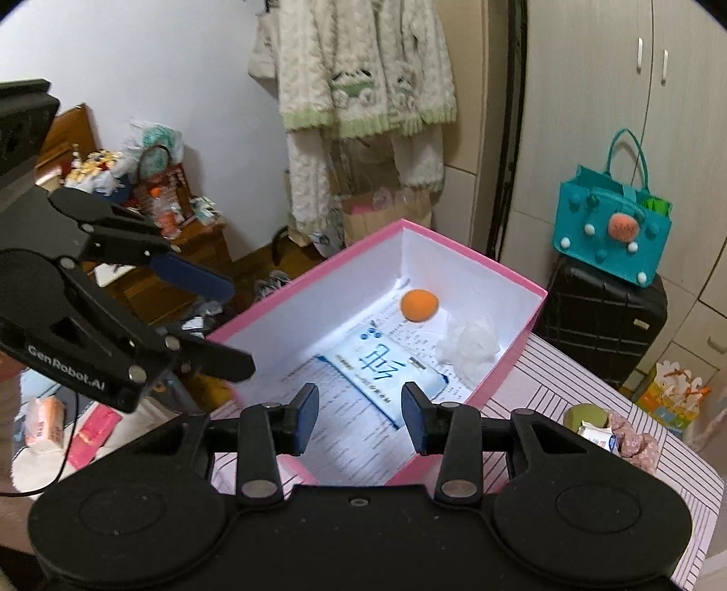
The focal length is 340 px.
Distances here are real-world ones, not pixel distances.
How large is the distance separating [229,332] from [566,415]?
1.166 ft

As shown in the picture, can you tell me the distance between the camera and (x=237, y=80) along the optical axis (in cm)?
102.4

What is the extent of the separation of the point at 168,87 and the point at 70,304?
1.253 metres

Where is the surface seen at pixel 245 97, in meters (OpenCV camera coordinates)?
(-0.449, -0.865, 1.088)

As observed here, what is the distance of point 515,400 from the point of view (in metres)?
0.338

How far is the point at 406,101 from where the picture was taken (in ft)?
2.700

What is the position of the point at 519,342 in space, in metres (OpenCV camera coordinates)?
(0.155, 0.026, 0.300)

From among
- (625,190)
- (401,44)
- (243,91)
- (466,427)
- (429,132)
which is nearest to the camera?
(466,427)

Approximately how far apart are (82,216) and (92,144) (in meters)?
1.111

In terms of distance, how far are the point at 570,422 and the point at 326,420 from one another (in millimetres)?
253

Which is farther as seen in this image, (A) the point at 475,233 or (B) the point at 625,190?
(A) the point at 475,233

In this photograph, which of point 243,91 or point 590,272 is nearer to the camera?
point 590,272

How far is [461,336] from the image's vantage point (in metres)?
0.348

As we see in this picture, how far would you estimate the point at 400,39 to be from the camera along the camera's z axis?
706 mm

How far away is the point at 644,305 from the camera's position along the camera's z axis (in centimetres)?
60.1

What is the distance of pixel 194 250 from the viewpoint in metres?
0.948

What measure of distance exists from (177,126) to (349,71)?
0.719m

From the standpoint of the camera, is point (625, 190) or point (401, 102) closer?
point (625, 190)

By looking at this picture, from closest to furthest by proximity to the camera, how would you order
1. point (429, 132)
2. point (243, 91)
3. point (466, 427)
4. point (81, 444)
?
point (466, 427), point (81, 444), point (429, 132), point (243, 91)

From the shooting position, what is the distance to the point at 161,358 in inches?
4.61

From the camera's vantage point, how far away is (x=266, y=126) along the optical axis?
4.013 ft

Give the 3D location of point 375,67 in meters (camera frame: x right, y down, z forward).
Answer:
(0.044, -0.632, 0.696)

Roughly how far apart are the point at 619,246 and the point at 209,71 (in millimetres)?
1419
